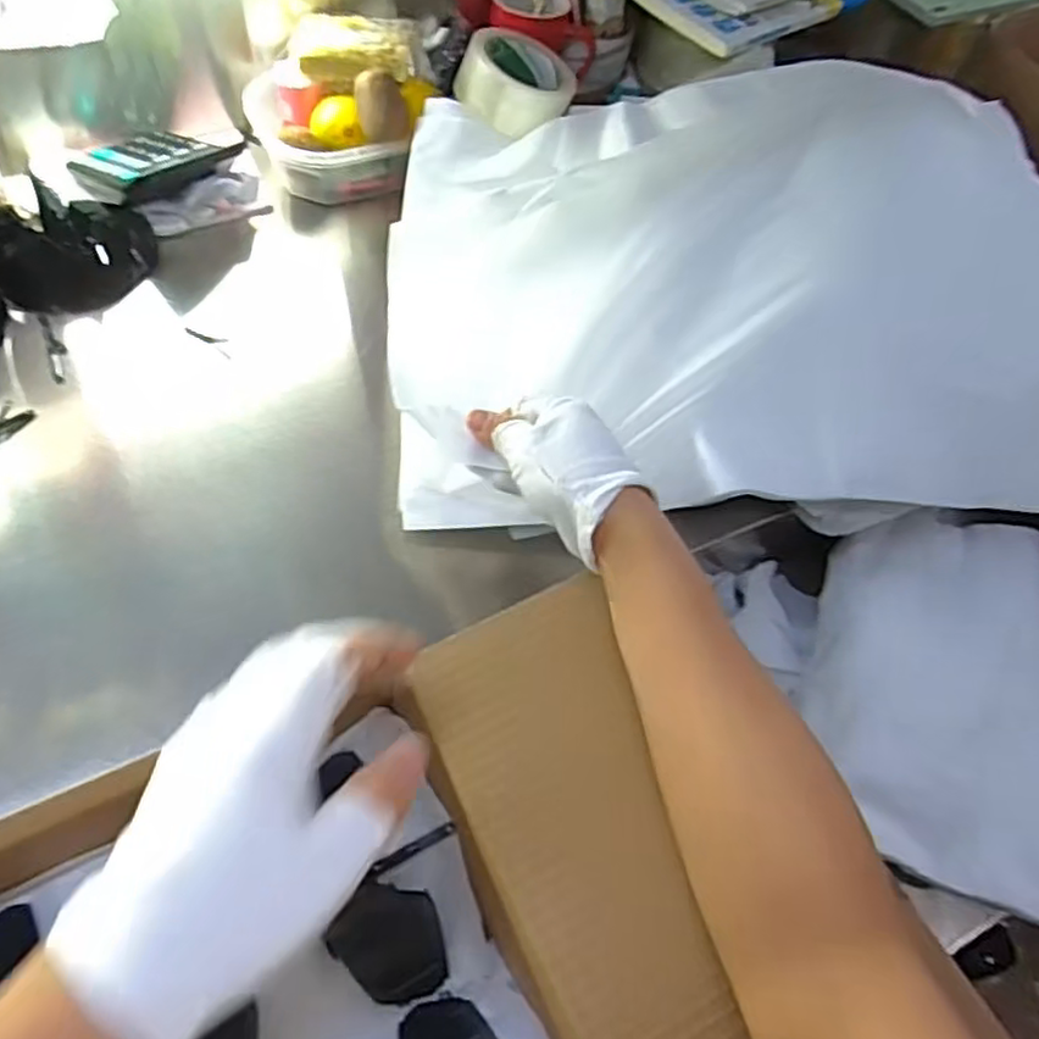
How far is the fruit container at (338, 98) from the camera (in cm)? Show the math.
Edge pixels: (243, 91), (436, 91)
Real span: about 18.7 cm
Apparent span = 436 - 243 = 193 px
Focal length: about 780 px
Distance from the camera = focal length * real span / apparent span = 780 * 18.7 / 193 = 75.6 cm
